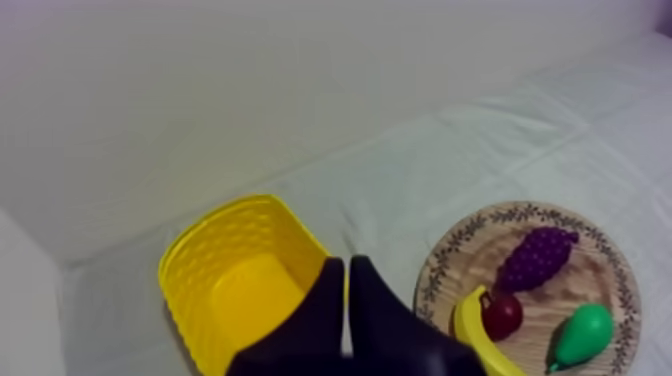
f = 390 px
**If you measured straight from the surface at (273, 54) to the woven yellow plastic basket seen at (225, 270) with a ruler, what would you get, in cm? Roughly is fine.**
33

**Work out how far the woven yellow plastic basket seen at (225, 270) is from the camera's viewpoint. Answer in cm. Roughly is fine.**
56

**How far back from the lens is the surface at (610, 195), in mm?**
534

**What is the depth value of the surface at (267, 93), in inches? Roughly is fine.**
23

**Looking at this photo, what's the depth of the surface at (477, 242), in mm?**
524

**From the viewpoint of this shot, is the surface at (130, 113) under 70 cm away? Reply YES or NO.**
YES

